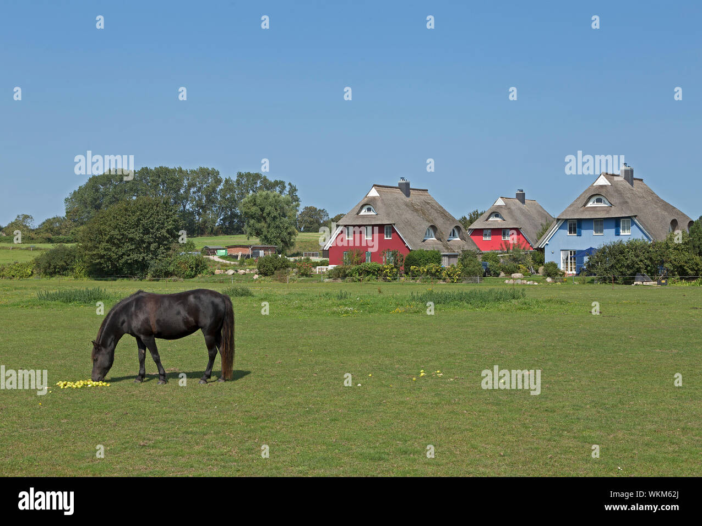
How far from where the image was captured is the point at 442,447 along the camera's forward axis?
10247 mm

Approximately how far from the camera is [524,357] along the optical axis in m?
19.3

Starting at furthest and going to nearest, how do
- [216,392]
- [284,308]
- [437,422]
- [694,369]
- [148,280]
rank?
[148,280]
[284,308]
[694,369]
[216,392]
[437,422]

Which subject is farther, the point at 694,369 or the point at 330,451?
the point at 694,369

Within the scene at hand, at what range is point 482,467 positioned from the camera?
9.18 meters

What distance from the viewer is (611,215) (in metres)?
70.4

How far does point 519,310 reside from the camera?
3481cm

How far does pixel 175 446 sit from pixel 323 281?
54908 mm

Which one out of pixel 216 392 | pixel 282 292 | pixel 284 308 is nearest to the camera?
pixel 216 392

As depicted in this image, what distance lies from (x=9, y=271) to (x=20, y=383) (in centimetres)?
7009

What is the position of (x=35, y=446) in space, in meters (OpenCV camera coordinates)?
(-4.84, 2.82, 10.36)

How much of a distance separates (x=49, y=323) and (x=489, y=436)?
23568 millimetres

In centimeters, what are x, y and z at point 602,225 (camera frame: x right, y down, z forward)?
(2668, -394, 7191)

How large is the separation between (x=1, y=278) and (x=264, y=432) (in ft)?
251

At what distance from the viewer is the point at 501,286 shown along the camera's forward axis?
5408cm

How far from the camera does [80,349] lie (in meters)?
21.2

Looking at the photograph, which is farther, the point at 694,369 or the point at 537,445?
the point at 694,369

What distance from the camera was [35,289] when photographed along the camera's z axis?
2078 inches

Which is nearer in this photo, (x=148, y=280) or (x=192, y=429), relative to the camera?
(x=192, y=429)

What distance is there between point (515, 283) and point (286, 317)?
3094 cm

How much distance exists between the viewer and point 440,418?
12.1 metres

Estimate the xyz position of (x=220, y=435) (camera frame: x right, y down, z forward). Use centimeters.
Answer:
(-211, 280, 1096)

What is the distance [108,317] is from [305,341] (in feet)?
29.9
